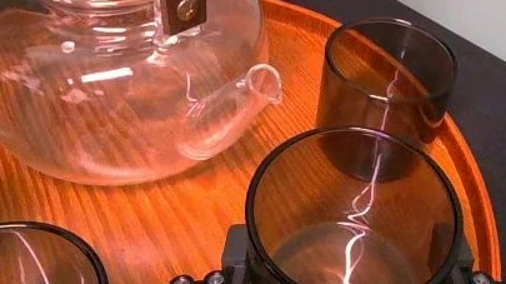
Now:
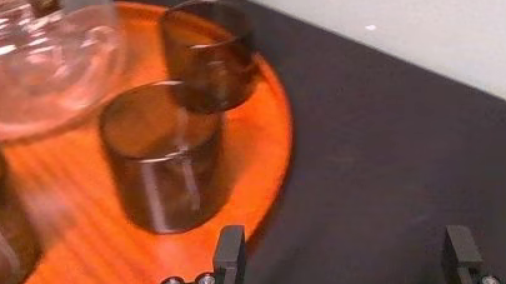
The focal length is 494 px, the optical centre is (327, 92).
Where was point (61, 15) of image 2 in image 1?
[200, 31]
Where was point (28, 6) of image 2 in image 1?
[157, 12]
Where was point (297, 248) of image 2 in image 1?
out of view
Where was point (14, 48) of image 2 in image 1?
[132, 71]
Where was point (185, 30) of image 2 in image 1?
[352, 57]
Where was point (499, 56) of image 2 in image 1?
out of view
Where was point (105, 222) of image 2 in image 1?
out of view
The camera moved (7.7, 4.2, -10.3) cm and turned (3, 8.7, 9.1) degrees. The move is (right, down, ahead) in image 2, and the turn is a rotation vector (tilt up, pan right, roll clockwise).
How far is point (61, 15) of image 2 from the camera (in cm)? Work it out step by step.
Match in image 1: (200, 31)
Lens distortion: small
Corrected for the turn = (200, 31) rotated by (-3, -8.7, -9.1) degrees = (111, 82)
Disparity in y = 82 − 15 = 67 px
Pixels from centre = 82 − 92 = -10 px
Depth = (focal length × move down − pixels from centre × move ahead) / disparity = (494 × 4.2 − (-10) × (-10.3)) / 67 = (2074.8 − 103) / 67 = 1971.8 / 67 = 29.4 cm
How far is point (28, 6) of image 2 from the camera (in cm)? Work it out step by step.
Match in image 1: (157, 12)
Lens distortion: small
Corrected for the turn = (157, 12) rotated by (-3, -8.7, -9.1) degrees = (60, 69)
Disparity in y = 69 − 6 = 63 px
Pixels from centre = 69 − 92 = -23 px
Depth = (focal length × move down − pixels from centre × move ahead) / disparity = (494 × 4.2 − (-23) × (-10.3)) / 63 = (2074.8 − 236.9) / 63 = 1837.9 / 63 = 29.2 cm
